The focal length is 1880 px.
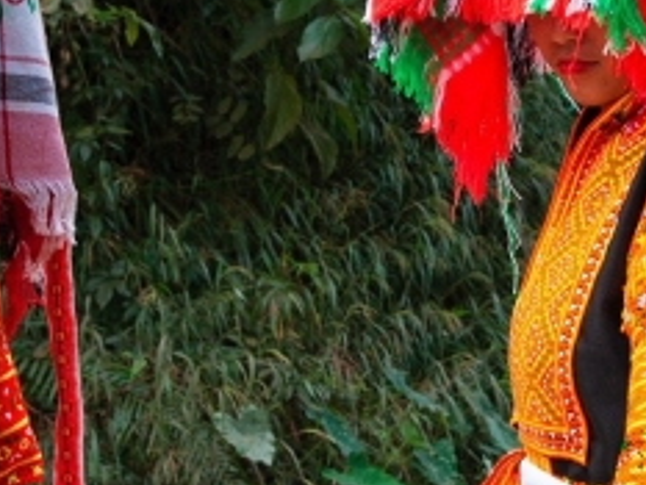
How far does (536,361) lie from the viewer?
2032 mm

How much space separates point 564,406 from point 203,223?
4291mm

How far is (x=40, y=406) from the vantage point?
5.49 m

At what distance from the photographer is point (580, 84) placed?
6.88ft

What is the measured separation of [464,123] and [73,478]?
63cm

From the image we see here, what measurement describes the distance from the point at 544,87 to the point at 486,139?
4.61m

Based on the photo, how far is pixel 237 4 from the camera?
6182 millimetres

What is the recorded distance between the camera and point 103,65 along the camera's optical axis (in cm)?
593

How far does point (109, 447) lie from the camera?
17.8 feet

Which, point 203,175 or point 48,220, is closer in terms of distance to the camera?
point 48,220

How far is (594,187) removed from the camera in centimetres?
205

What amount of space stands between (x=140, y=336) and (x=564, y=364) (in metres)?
3.89

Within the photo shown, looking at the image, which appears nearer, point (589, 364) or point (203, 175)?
point (589, 364)

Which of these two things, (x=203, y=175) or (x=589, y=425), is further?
(x=203, y=175)

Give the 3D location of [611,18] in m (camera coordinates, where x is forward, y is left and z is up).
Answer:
(1.88, -0.29, 0.23)

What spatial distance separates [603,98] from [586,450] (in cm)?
41

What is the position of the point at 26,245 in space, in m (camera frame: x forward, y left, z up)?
(2.06, 0.32, 0.00)

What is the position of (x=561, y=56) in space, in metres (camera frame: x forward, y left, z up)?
(2.09, -0.27, 0.21)

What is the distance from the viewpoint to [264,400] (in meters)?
5.80

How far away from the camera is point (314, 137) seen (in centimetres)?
610

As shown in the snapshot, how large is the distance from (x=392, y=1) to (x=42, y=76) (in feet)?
1.36
